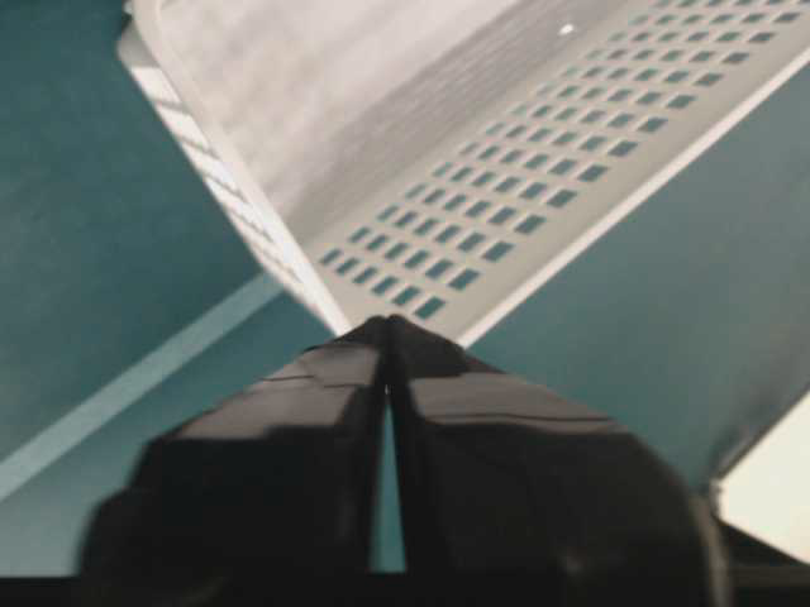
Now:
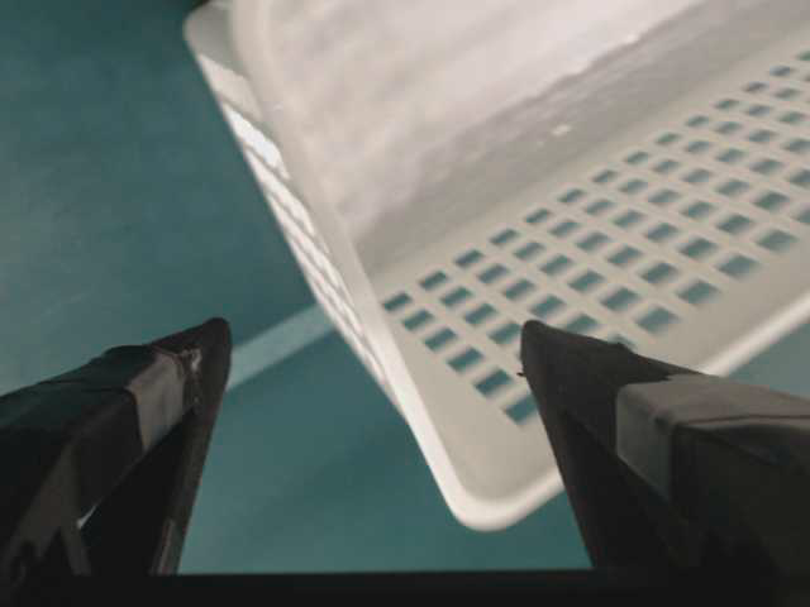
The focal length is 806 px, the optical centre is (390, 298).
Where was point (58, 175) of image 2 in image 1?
[29, 183]
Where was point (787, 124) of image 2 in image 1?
[640, 62]
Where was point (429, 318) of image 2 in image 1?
[356, 262]
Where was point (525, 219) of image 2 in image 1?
[433, 173]
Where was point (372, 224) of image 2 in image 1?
[302, 196]
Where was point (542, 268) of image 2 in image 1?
[444, 208]
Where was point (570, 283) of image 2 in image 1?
[465, 214]
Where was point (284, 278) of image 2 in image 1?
[232, 251]
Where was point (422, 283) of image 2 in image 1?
[350, 239]
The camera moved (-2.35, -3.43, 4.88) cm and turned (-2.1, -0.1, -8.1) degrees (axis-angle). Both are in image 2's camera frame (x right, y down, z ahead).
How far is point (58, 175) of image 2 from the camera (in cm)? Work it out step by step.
Match in image 1: (29, 183)
Lens distortion: small
Corrected for the turn = (29, 183) rotated by (2.1, 0.1, 8.1) degrees = (50, 103)
Shift in y = 103 - 175 = -72 px
Pixels from centre = 103 - 298 = -195 px
Depth = (focal length * move down - pixels from centre * move ahead) / shift = (806 * (-3.43) - (-195) * 4.88) / (-72) = (-2764.58 - (-951.6)) / (-72) = -1812.98 / (-72) = 25.2 cm
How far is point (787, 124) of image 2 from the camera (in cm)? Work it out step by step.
Match in image 1: (640, 62)
Lens distortion: small
Corrected for the turn = (640, 62) rotated by (2.1, 0.1, 8.1) degrees = (677, 68)
Shift in x = 677 - 787 = -110 px
Pixels from centre = 677 - 390 = 287 px
Depth = (focal length * move right - pixels from centre * move ahead) / shift = (806 * (-2.35) - 287 * 4.88) / (-110) = (-1894.1 - 1400.56) / (-110) = -3294.66 / (-110) = 30.0 cm
